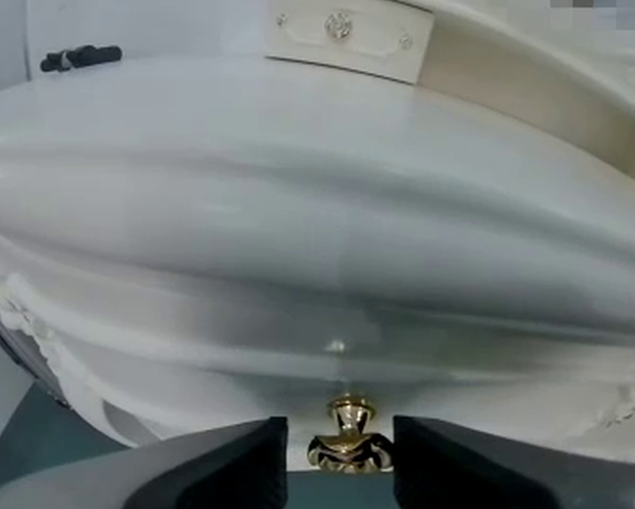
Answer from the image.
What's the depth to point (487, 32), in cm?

Roughly 21.9 cm

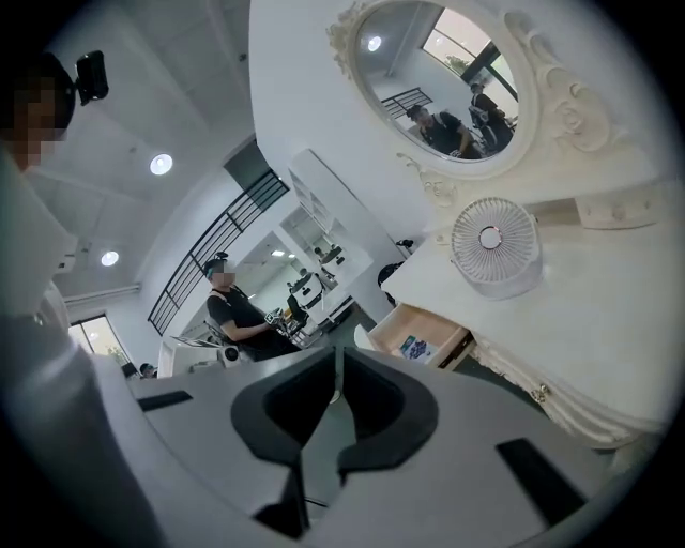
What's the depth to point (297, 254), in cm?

Roughly 380.9 cm

